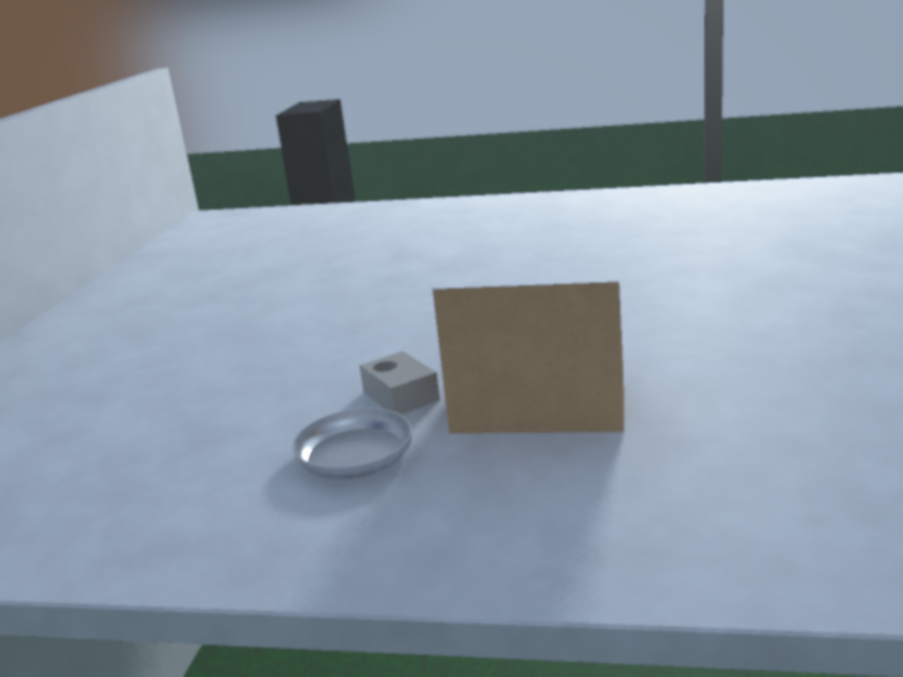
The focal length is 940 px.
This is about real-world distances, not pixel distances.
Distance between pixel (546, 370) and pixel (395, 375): 6 inches
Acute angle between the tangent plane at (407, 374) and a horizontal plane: 1°
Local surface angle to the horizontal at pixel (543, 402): 90°
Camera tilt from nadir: 67°
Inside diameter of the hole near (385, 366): 1 inch
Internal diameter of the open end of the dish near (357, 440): 4 inches
